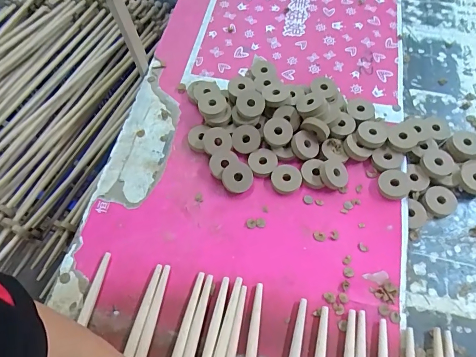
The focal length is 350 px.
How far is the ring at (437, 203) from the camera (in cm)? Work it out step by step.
Opposite edges: (422, 201), (457, 201)
Physical size: about 4.1 cm
Size in the image = 457 - 422 = 35 px
Depth = focal length * physical size / size in the image = 350 * 4.1 / 35 = 41.0 cm
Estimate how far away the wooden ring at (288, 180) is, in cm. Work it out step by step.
Opposite edges: (270, 179), (302, 179)
Physical size: about 3.7 cm
Size in the image = 302 - 270 = 32 px
Depth = focal length * physical size / size in the image = 350 * 3.7 / 32 = 40.5 cm
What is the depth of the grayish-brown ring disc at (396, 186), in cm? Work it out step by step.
Opposite edges: (377, 184), (410, 184)
Physical size: about 3.8 cm
Size in the image = 410 - 377 = 33 px
Depth = focal length * physical size / size in the image = 350 * 3.8 / 33 = 40.3 cm
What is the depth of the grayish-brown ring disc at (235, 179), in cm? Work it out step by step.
Opposite edges: (238, 161), (238, 193)
Physical size: about 3.8 cm
Size in the image = 193 - 161 = 32 px
Depth = focal length * physical size / size in the image = 350 * 3.8 / 32 = 41.6 cm
